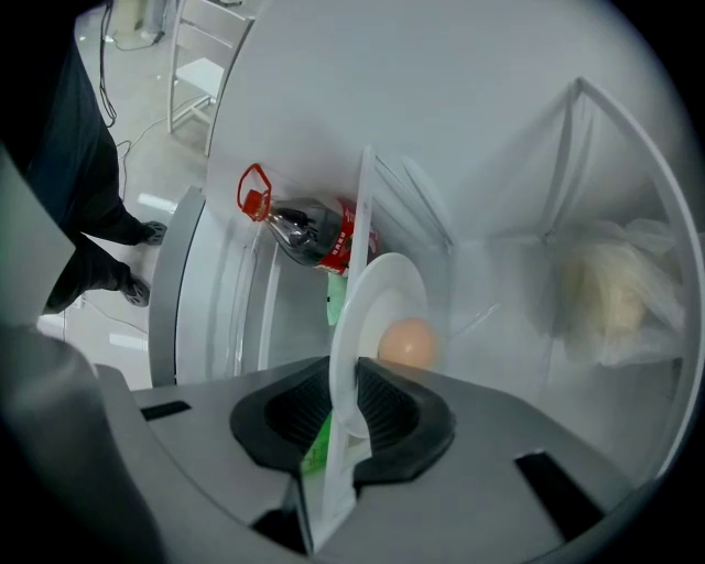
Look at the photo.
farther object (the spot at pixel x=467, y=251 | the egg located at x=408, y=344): The spot at pixel x=467, y=251
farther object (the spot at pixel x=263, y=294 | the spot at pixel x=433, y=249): The spot at pixel x=433, y=249
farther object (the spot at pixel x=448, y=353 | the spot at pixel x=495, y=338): The spot at pixel x=448, y=353
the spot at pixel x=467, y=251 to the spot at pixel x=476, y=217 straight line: 0.10 meters
